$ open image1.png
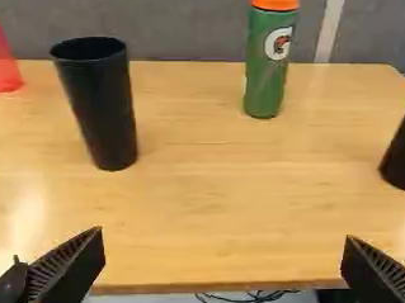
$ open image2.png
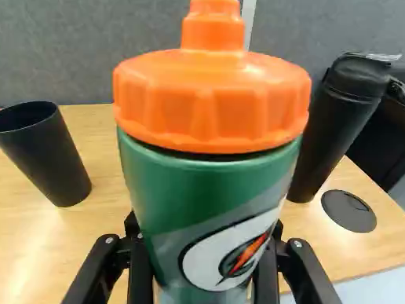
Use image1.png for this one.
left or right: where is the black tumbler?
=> Left.
